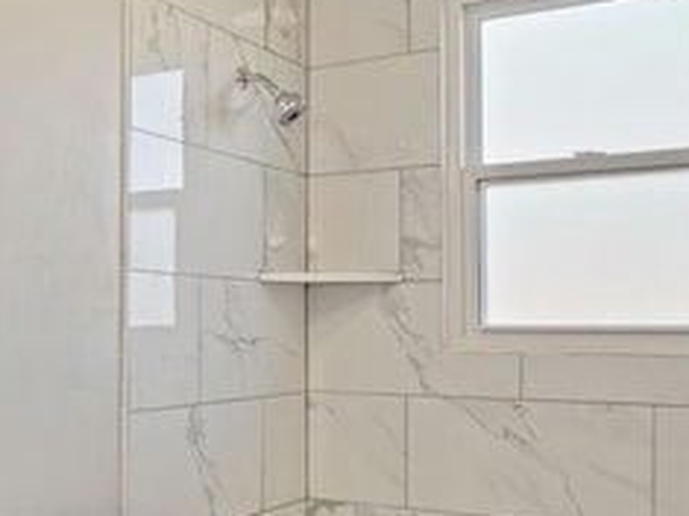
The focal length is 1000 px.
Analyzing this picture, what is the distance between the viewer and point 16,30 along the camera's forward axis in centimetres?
190

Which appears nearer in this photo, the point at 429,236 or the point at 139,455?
the point at 139,455

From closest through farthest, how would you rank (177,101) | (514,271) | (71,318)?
(71,318)
(177,101)
(514,271)

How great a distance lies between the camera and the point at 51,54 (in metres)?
1.99

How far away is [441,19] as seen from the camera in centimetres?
293

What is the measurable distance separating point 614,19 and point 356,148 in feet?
2.45

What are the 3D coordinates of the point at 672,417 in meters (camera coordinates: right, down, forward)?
(0.79, 0.40, 2.64)

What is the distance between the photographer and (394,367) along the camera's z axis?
2912mm

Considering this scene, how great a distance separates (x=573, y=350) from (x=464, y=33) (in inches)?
36.4

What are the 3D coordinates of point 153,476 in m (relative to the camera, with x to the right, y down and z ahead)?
(-0.44, 0.51, 2.27)

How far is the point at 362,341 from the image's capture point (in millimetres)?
2952

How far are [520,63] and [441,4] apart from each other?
0.27 metres

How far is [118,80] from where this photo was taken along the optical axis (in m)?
2.20

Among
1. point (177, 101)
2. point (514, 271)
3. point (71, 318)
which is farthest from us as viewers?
point (514, 271)

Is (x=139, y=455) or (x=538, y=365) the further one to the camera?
(x=538, y=365)

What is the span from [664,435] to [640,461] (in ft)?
0.29

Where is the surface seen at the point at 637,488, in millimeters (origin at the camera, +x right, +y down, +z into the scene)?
(719, 585, 2653)

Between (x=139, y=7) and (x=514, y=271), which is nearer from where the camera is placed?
(x=139, y=7)

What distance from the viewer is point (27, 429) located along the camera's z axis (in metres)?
1.88

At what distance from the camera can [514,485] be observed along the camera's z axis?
109 inches

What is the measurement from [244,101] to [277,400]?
0.84 metres

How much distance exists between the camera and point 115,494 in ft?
7.00

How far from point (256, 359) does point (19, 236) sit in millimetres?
1002
